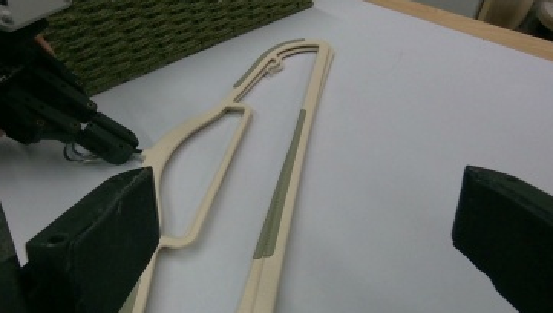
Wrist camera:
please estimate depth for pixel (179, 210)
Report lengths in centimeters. Roughly 24.1 centimeters.
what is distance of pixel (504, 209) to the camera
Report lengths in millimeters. It's 78 millimeters away.
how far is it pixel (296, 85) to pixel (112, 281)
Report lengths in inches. roughly 11.8 inches
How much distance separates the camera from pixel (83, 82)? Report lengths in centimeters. Estimated at 33.9 centimeters.
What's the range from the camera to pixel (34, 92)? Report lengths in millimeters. 246 millimeters or so.
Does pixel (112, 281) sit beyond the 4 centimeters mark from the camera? Yep.
